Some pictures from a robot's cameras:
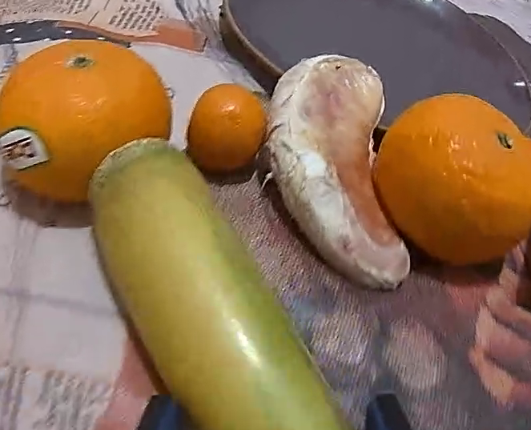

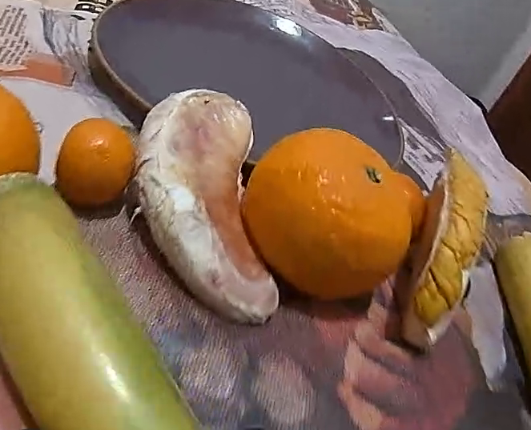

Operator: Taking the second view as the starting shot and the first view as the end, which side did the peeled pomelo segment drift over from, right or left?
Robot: left
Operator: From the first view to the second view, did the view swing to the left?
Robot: no
